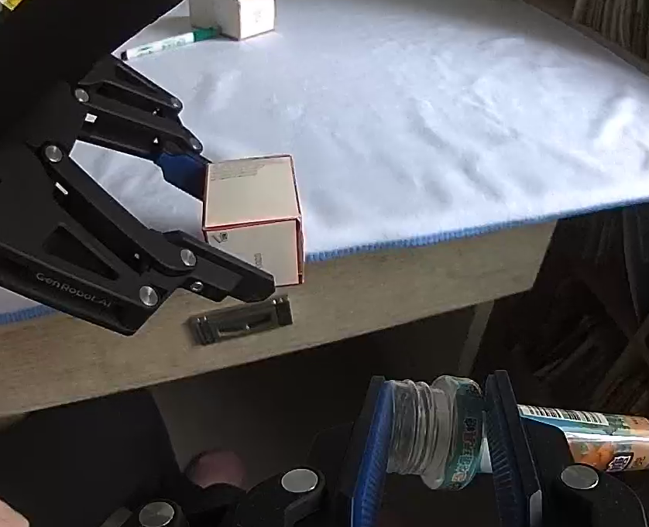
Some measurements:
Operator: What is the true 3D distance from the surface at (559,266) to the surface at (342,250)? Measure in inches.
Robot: 29.0 in.
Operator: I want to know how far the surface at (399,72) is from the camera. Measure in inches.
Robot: 15.7 in.
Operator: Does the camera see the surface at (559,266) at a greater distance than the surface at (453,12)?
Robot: Yes.
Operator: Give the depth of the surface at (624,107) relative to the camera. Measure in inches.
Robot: 14.6 in.
